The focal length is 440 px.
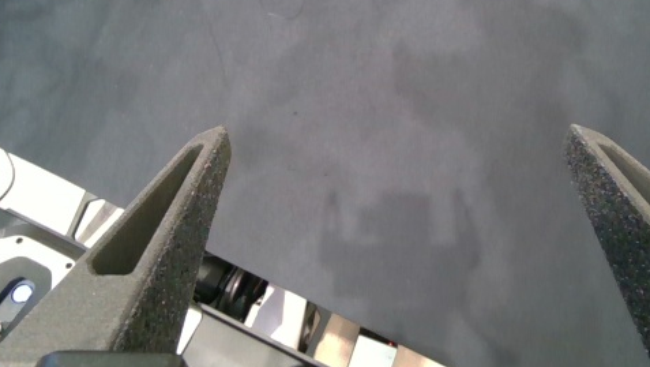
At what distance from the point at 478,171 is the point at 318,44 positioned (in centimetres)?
17.3

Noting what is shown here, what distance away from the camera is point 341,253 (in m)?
0.375

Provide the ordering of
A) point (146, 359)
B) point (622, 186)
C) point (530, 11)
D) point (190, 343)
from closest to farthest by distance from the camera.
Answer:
point (146, 359), point (622, 186), point (530, 11), point (190, 343)

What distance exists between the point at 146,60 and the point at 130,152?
83 mm

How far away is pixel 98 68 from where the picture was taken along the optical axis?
1.345 ft

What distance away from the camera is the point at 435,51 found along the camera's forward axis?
36.1 centimetres

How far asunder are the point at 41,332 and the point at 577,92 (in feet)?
1.248

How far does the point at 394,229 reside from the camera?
1.206 feet

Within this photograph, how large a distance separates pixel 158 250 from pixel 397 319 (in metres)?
0.312

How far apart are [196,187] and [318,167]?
27.5cm

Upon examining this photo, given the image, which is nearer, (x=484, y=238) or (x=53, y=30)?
(x=484, y=238)

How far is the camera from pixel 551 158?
0.346 meters

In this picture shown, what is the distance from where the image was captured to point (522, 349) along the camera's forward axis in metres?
0.349

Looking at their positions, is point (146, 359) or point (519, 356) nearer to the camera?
point (146, 359)

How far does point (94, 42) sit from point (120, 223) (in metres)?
0.383

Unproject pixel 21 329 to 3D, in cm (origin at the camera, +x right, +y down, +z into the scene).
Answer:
(-4.7, 2.2, 7.3)

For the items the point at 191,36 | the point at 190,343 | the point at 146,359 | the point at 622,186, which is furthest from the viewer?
the point at 190,343

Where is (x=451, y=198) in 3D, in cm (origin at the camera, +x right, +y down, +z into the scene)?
(10.5, 1.2, 36.0)

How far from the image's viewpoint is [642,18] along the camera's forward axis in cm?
33.3

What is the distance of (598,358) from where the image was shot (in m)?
0.340

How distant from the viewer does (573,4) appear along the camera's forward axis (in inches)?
13.47

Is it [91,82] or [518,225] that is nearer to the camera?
[518,225]

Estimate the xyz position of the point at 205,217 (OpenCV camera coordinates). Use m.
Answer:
(-0.030, 0.008, 0.113)
